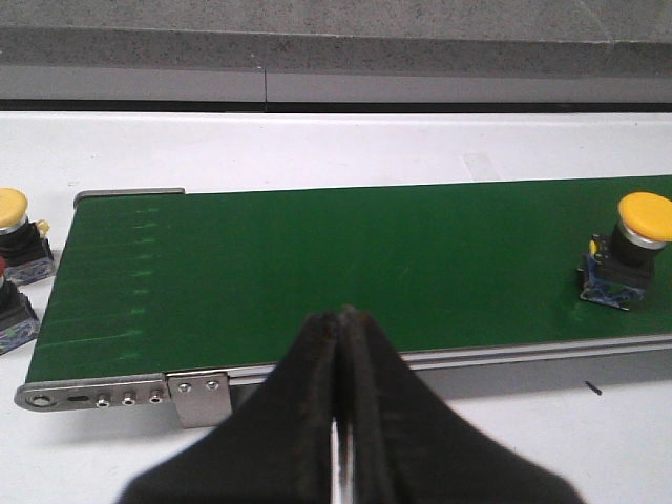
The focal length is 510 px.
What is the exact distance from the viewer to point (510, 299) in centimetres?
34.6

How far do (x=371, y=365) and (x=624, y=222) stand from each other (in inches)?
11.43

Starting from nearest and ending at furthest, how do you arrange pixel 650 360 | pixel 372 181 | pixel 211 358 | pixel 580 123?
pixel 211 358 < pixel 650 360 < pixel 372 181 < pixel 580 123

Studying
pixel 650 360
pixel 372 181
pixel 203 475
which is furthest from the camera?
pixel 372 181

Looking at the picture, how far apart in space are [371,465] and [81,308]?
29.7cm

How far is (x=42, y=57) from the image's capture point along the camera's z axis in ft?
1.692

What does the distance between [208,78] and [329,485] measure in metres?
0.538

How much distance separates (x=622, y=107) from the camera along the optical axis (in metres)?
0.643

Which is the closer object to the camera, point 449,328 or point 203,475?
point 203,475

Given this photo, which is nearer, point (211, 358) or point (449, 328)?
point (211, 358)

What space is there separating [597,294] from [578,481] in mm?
123

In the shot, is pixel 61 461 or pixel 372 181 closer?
pixel 61 461

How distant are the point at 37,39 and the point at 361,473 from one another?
561 mm

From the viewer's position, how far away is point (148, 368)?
0.295 metres

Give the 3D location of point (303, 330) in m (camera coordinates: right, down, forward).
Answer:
(-0.007, 0.021, 0.104)

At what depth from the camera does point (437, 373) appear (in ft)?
1.260

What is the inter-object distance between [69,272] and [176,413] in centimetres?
11.7

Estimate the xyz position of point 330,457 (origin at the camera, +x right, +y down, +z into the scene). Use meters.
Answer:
(-0.001, 0.034, 0.078)

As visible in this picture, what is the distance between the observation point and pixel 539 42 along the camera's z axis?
21.51 inches

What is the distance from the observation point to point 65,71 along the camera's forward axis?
20.96 inches

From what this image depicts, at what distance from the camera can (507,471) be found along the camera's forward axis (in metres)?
0.063

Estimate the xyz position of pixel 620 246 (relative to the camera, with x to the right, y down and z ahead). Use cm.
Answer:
(18.0, 1.1, 33.1)

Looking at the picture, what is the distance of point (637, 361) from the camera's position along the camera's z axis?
1.323 feet
